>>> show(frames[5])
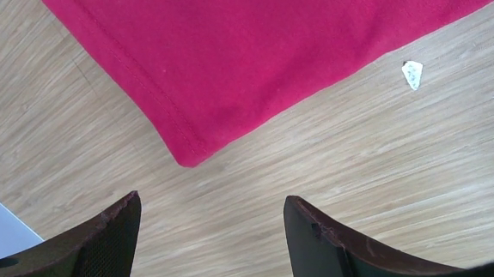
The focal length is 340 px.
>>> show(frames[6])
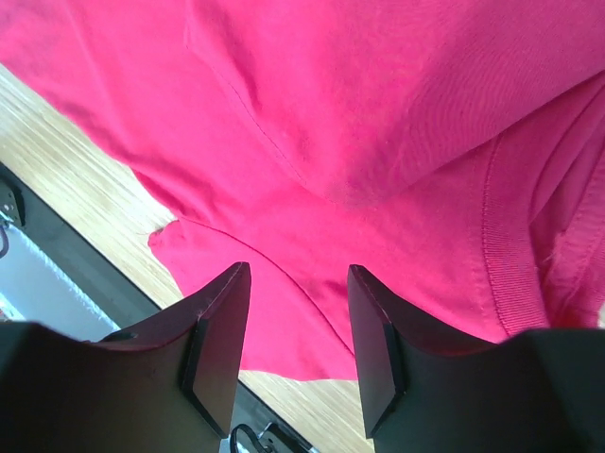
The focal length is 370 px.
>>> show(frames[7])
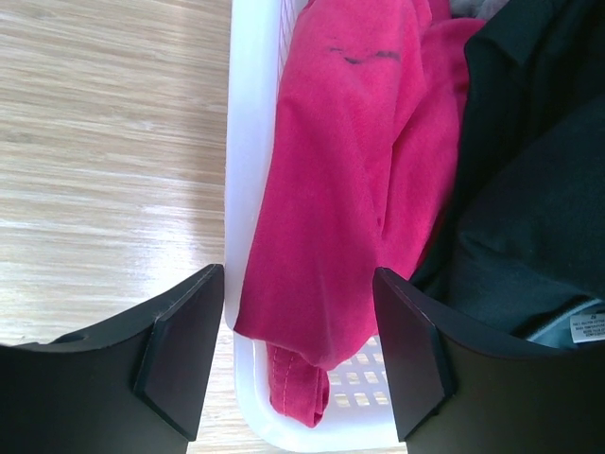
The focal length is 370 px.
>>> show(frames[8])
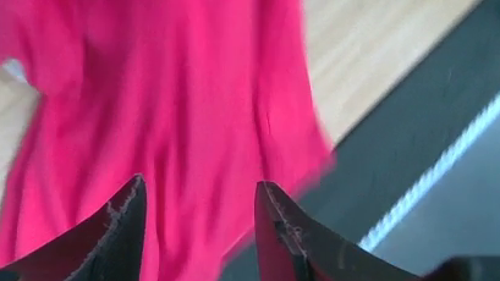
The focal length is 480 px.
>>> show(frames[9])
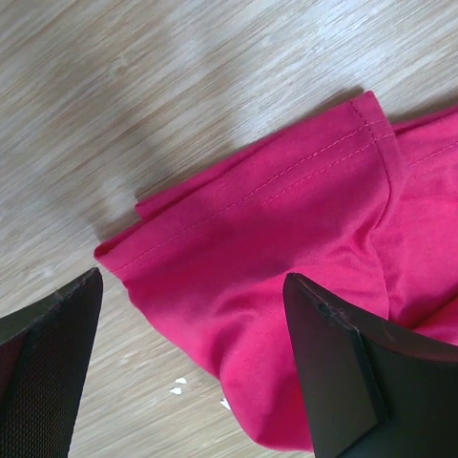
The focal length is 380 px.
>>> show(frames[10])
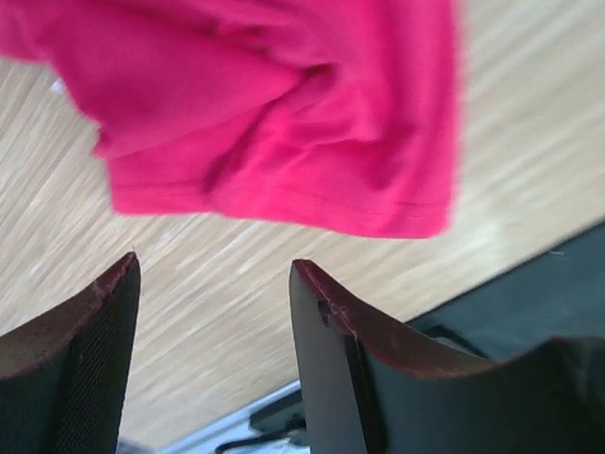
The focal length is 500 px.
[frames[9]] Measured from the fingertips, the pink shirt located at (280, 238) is 0.039 meters away.
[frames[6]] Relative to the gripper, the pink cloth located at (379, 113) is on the right.
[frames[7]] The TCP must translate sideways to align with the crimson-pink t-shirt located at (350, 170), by 0.020 meters right.
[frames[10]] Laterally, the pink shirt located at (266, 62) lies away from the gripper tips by 0.018 meters right.
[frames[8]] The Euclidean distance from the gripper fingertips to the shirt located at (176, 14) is 0.178 meters.
